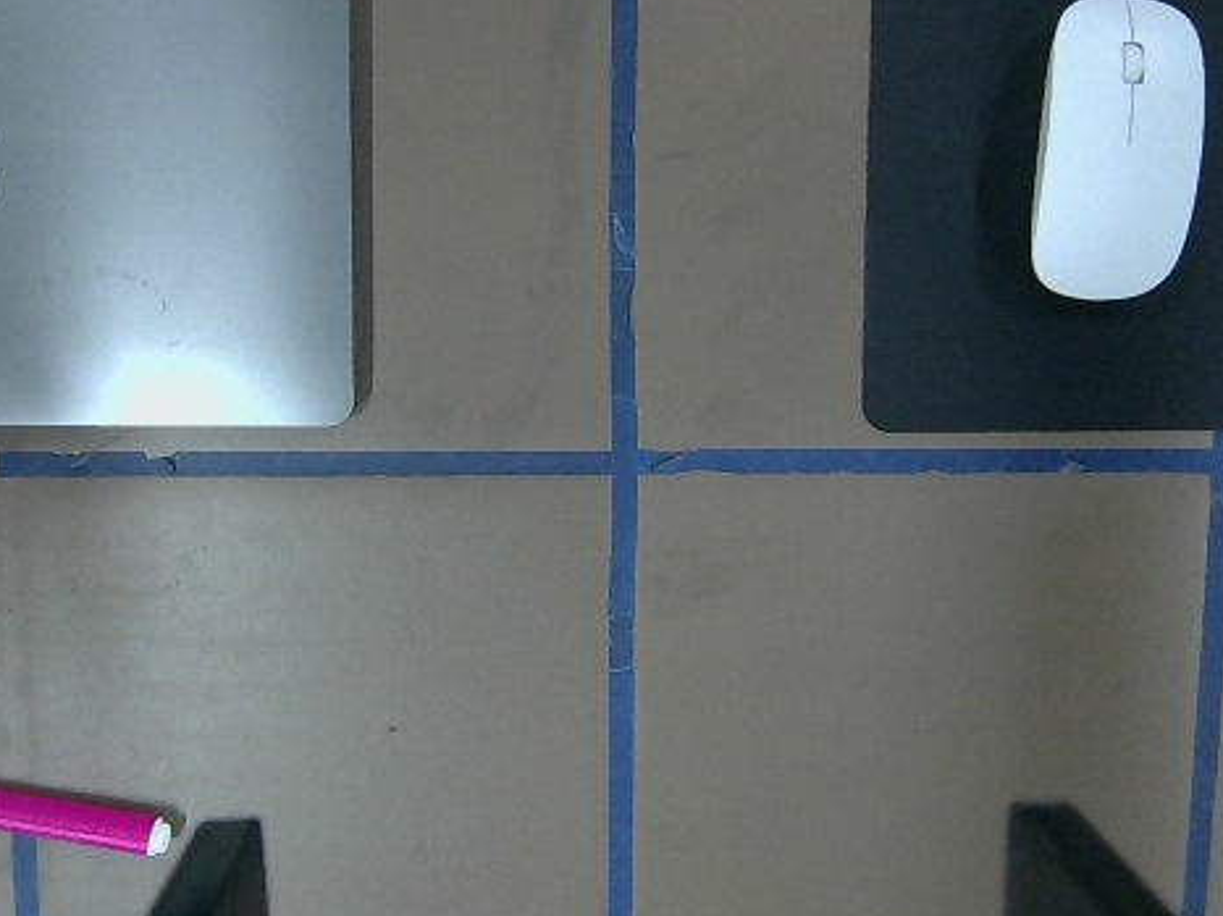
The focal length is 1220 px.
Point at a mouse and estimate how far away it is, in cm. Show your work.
Pixel: (1119, 161)
Edges: (1041, 142), (1200, 155)
Apparent span = sqrt((1200 - 1041)^2 + (155 - 142)^2) = 160 px
True span ≈ 5.9 cm
Depth = focal length * true span / apparent span = 1220 * 5.9 / 160 = 45.0 cm
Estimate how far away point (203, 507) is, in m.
0.483
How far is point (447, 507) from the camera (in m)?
0.481
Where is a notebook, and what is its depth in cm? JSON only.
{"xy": [22, 108], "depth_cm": 45.9}
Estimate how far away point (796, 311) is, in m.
0.471
